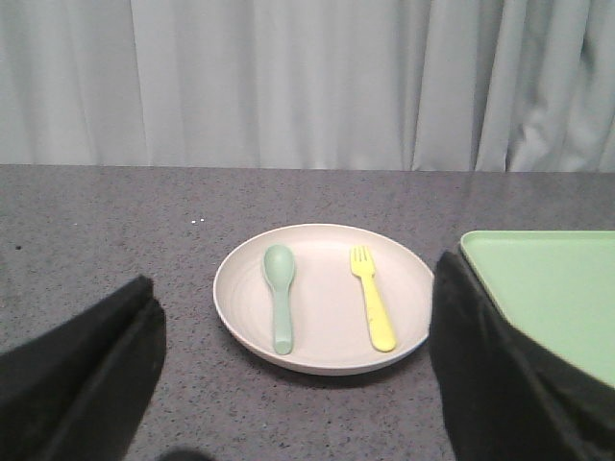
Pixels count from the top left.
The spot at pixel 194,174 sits 75.7cm from the camera.
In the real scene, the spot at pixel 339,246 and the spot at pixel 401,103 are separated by 30.2cm, point to point.
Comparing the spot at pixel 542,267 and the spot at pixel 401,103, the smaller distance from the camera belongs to the spot at pixel 542,267.
